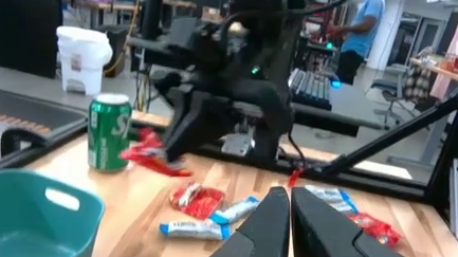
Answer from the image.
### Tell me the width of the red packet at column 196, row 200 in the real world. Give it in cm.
8 centimetres.

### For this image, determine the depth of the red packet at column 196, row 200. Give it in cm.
54 centimetres.

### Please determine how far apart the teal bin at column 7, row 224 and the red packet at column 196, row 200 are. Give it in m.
0.24 metres.

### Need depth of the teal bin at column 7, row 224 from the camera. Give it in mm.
385 millimetres.

